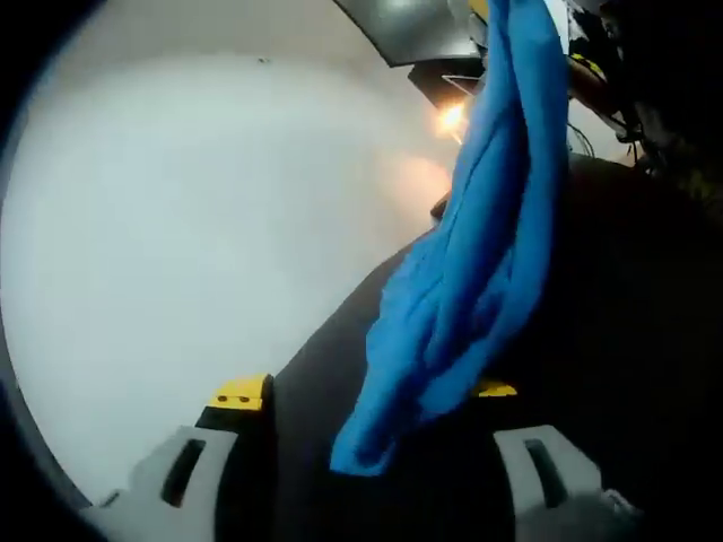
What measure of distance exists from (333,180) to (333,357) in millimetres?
802

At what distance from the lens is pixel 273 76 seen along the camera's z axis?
1044mm

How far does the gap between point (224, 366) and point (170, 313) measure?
17.7 cm

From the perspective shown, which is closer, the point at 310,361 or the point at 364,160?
the point at 310,361

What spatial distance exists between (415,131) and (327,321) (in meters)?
2.10

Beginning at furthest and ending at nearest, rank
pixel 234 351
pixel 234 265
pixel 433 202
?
pixel 433 202, pixel 234 265, pixel 234 351

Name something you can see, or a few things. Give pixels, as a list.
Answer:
- dark table (633, 339)
- blue cloth (486, 248)

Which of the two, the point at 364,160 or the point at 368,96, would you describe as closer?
the point at 364,160

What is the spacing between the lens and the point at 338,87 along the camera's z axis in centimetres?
148.1

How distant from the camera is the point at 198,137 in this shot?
601 millimetres

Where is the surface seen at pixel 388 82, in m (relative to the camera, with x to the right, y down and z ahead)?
(0.238, -2.007, 1.965)

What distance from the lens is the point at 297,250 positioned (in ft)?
2.32

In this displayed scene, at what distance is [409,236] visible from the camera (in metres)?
1.13

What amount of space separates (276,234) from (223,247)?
0.569 feet

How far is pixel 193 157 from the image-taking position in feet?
1.87

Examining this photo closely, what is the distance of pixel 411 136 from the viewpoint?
185.6 centimetres

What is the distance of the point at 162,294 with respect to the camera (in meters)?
0.40

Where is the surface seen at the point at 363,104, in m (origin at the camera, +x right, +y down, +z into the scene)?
(-0.021, -1.322, 1.567)
